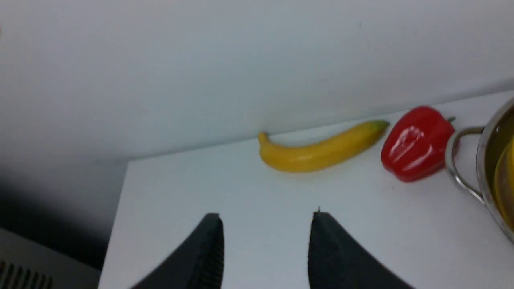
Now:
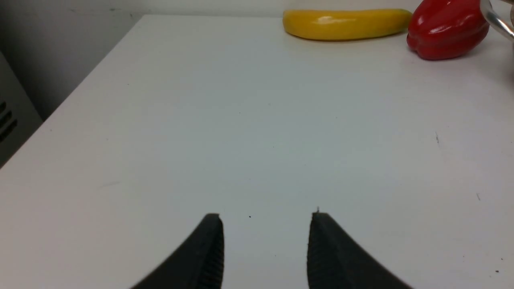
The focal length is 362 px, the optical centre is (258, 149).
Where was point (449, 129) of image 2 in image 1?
out of view
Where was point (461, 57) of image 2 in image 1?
[437, 166]
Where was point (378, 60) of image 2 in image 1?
[360, 190]
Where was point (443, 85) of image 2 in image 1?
[424, 218]
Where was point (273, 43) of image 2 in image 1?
[259, 186]
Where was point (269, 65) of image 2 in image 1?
[262, 222]
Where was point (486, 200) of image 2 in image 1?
out of view
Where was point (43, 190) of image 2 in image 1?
out of view
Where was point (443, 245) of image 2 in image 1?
out of view
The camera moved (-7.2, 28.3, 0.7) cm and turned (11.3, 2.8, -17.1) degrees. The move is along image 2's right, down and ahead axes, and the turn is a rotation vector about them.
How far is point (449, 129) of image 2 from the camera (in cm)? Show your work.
Same point in image 1: out of view, so can't triangulate
Depth ≈ 34.6 cm
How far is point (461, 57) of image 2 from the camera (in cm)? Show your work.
Same point in image 1: (437, 166)
Lens distortion: small
With the camera's turn undone = (437, 166) rotated by (-11.3, -2.8, 17.1) degrees = (399, 288)
Shift in y = 288 - 57 = 231 px
Pixels from centre = 288 - 149 = 139 px
Depth = (focal length × move down - pixels from centre × move ahead) / shift = (362 × 28.3 - 139 × 0.7) / 231 = (10244.6 - 97.3) / 231 = 10147.3 / 231 = 43.9 cm
